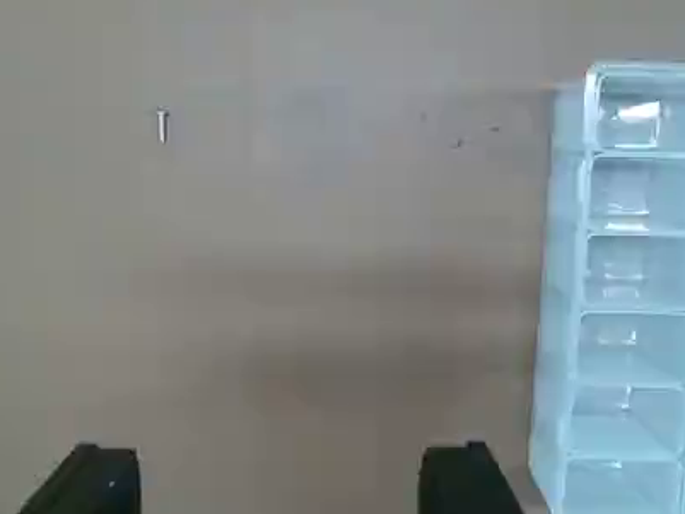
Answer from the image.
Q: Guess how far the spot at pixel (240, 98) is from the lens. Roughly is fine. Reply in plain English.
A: The depth is 0.56 metres.
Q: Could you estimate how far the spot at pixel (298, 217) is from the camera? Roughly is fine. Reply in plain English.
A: Somewhere near 0.57 metres.
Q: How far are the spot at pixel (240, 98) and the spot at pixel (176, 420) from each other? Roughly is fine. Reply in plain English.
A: About 0.29 metres apart.
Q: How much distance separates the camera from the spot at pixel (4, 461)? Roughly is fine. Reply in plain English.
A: The spot at pixel (4, 461) sits about 0.60 metres away.
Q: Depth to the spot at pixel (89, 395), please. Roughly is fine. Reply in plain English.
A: I'd say 0.59 metres.
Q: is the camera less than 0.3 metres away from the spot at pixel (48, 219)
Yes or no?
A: no
